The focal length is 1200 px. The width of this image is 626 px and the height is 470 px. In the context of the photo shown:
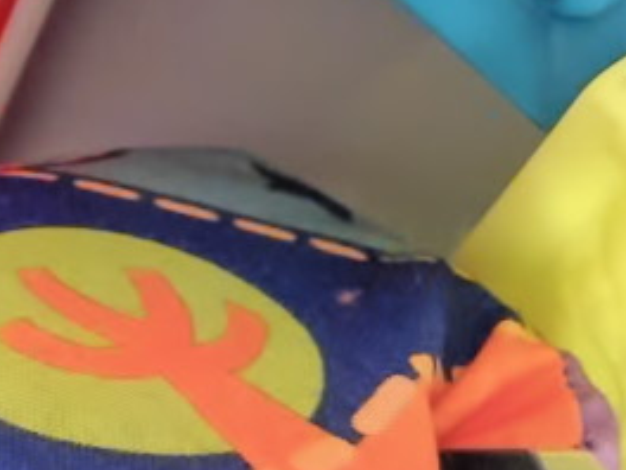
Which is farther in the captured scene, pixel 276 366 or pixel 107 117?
pixel 107 117

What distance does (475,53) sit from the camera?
0.12 m

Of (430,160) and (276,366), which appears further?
(430,160)

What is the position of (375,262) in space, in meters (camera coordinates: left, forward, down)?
(-0.006, 0.114, 0.003)

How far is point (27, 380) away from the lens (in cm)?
9.1

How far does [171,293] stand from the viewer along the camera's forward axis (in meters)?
0.10

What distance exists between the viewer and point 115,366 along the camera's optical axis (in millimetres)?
94

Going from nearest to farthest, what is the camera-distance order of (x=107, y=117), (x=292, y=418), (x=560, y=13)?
(x=292, y=418)
(x=560, y=13)
(x=107, y=117)

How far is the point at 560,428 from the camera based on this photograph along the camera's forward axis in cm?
11.4

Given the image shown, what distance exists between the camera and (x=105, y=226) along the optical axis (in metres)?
0.11

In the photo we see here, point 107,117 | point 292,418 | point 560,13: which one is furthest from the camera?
point 107,117

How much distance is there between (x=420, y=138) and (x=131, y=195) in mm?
74

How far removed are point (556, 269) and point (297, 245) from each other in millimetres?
36

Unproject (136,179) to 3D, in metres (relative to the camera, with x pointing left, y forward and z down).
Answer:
(0.018, 0.120, -0.006)

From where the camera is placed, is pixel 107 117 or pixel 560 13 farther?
pixel 107 117

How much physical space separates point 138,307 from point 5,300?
11 millimetres

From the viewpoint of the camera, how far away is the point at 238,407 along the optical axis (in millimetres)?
92

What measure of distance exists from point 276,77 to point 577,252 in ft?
0.19

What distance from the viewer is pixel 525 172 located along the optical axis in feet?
0.43

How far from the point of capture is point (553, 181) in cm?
12.9

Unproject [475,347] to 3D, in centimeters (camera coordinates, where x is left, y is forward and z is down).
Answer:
(-1.5, 11.5, 1.0)
